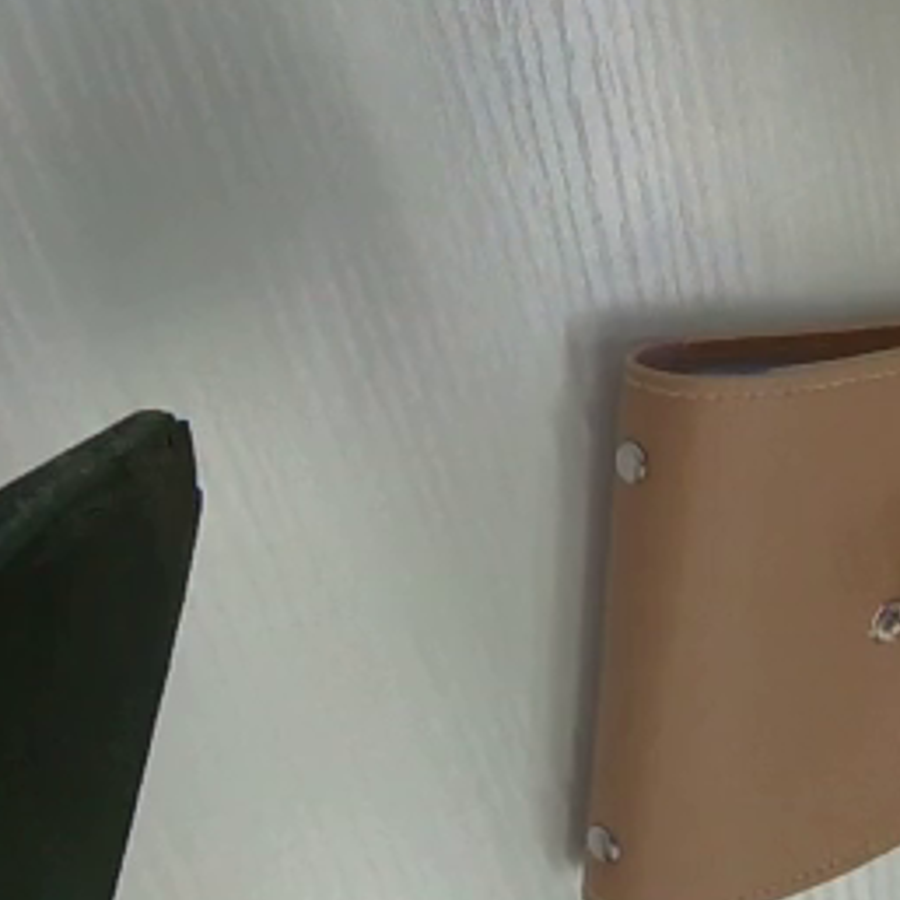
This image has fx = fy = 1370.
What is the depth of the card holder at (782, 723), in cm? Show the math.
Physical span ≈ 10.5 cm
Edge pixels: (777, 899), (822, 330)
Span in pixels = √((822 − 777)² + (899 − 330)²) = 571 px
Depth = focal length × physical span / span in pixels = 1370 × 10.5 / 571 = 25.2 cm
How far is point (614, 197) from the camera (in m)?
0.220
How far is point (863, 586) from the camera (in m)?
0.241
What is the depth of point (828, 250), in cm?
23.9
